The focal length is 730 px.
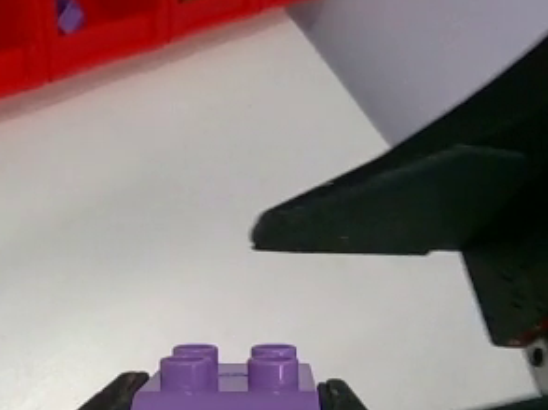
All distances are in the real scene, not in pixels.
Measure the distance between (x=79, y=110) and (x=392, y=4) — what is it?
0.359m

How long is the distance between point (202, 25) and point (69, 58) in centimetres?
14.6

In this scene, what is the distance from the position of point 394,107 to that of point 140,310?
0.413 metres

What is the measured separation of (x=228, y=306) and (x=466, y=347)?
0.258 metres

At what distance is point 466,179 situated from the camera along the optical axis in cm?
21.1

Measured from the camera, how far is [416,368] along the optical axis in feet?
2.018

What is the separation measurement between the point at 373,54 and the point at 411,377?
35.0 centimetres

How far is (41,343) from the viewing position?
43.5 centimetres

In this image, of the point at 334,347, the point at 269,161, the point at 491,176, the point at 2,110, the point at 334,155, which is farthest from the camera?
the point at 334,155

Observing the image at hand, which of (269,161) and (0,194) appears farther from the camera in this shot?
(269,161)

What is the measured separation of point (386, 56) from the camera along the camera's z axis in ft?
2.562

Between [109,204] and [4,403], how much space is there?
0.166 meters

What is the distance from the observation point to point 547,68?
0.199 metres

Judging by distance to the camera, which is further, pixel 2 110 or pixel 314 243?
pixel 2 110

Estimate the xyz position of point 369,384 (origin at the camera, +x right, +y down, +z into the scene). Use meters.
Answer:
(0.077, 0.144, 0.574)

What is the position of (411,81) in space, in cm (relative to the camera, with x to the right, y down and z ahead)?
(14.0, -12.4, 77.4)

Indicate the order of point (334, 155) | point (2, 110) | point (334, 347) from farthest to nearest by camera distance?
point (334, 155) > point (334, 347) > point (2, 110)

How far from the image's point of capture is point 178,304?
19.97 inches

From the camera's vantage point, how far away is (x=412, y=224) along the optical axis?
0.224 m

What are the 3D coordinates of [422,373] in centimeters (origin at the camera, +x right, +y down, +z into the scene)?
(12.7, 14.5, 61.6)

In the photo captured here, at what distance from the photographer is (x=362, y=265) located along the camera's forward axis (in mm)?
640

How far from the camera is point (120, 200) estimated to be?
52.4 cm

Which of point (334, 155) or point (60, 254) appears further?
point (334, 155)
